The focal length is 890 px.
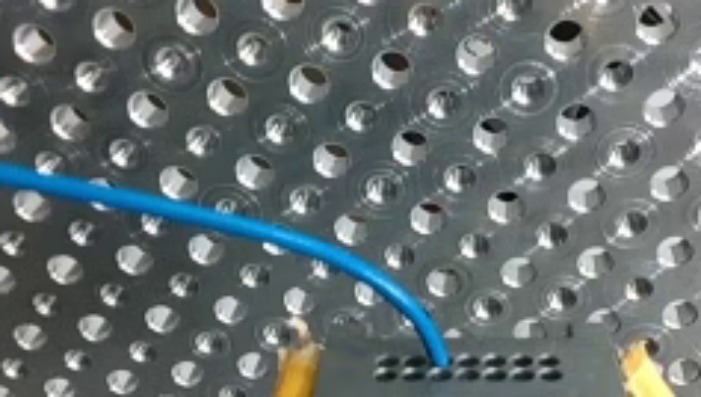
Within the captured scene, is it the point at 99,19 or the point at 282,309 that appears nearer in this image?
the point at 99,19

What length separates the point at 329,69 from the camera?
0.686 feet

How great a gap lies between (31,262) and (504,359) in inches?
6.57

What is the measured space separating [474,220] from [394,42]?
0.049m

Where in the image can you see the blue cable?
(116, 199)

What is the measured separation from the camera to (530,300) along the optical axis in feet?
0.759

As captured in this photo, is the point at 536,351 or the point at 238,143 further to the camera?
the point at 238,143

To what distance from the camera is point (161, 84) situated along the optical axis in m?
0.217

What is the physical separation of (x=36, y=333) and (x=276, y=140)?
10.1cm

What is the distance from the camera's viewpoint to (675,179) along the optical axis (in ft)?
0.682

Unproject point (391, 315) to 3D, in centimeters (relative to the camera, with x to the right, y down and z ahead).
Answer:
(1.1, 3.2, 24.1)

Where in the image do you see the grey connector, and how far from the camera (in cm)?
(468, 386), 11.5 cm

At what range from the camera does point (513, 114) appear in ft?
0.678

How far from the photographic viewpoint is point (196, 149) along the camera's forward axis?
0.225 m

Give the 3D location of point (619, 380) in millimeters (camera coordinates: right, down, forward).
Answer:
(35, 24, 113)

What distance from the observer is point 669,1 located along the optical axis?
0.188 meters

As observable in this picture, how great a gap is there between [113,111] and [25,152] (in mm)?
28

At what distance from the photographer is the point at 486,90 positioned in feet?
0.673

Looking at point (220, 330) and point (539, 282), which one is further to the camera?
point (220, 330)
